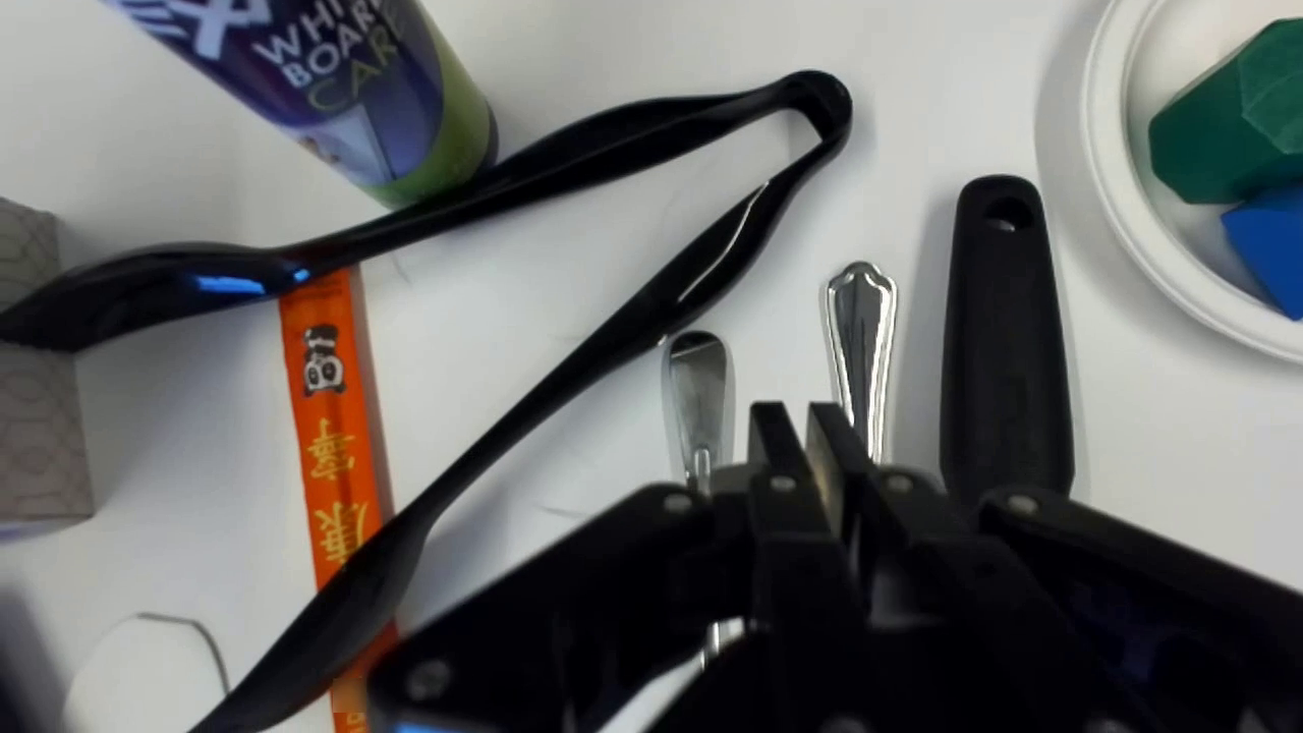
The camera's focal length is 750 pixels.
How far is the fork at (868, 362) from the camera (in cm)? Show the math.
Physical size ≈ 2.0 cm
Opposite edges: (829, 362), (892, 362)
Size in the image = 892 − 829 = 63 px
Distance from the camera = focal length × physical size / size in the image = 750 × 2.0 / 63 = 23.8 cm
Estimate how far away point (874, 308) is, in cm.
24.3
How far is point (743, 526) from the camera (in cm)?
12.1
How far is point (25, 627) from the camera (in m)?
0.250
